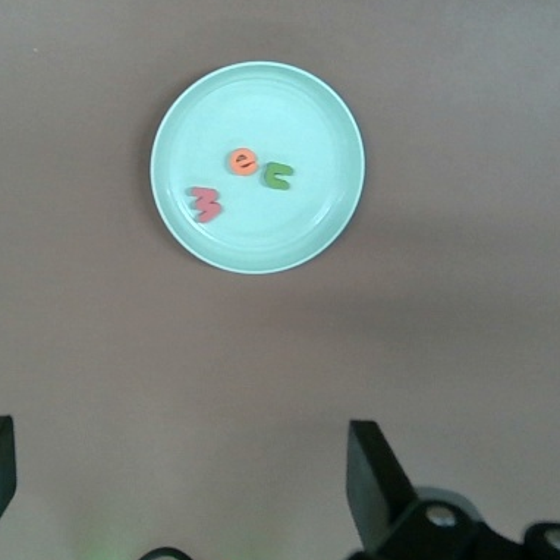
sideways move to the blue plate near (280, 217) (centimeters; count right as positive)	7.1
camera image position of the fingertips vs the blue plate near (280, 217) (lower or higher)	lower
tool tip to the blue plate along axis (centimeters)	39.9
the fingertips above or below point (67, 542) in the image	above
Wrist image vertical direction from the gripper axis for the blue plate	up
